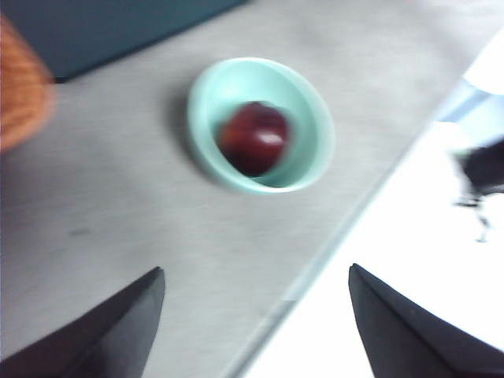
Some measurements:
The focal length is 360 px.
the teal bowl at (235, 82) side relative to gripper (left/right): left
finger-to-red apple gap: 174 millimetres
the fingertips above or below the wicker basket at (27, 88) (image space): below
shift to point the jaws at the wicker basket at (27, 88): left by 134 millimetres, then up by 53 millimetres
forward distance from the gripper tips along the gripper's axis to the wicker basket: 110 millimetres
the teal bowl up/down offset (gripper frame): up by 49 millimetres
